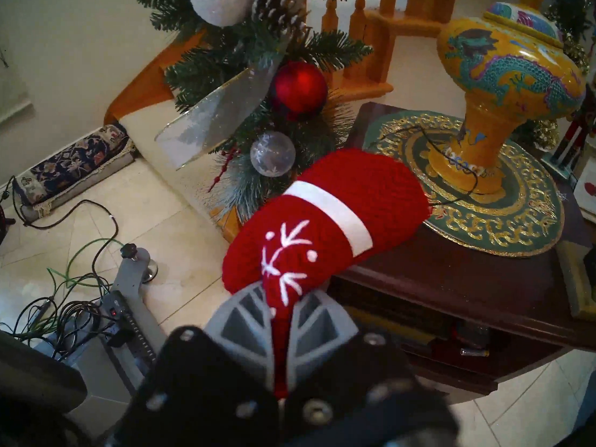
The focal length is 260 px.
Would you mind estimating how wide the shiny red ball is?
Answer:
Around 76 mm.
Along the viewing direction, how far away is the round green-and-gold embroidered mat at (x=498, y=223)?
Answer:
Around 232 mm.
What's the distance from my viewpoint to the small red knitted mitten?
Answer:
Around 93 mm.
